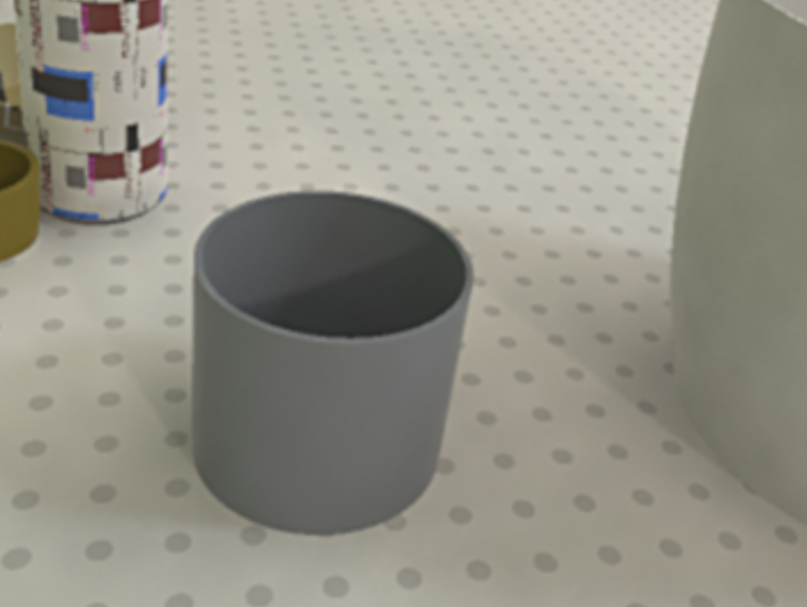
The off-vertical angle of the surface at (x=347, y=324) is 0°.
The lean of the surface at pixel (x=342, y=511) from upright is 0°.
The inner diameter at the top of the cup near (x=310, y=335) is 2.8 inches.
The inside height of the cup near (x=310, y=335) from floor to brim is 2.3 inches.
